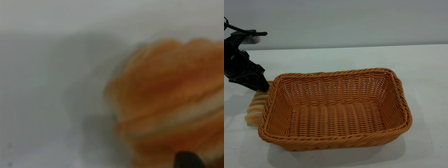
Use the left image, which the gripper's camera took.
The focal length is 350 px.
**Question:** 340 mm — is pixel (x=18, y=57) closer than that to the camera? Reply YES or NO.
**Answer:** YES

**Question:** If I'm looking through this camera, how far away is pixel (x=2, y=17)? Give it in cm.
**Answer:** 17.9 cm

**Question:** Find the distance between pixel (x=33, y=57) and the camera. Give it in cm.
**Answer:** 18.3 cm

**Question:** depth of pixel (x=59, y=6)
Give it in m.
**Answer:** 0.186 m

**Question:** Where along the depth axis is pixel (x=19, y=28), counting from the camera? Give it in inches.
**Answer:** 7.1 in

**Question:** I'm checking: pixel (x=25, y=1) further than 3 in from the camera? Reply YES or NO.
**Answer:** YES

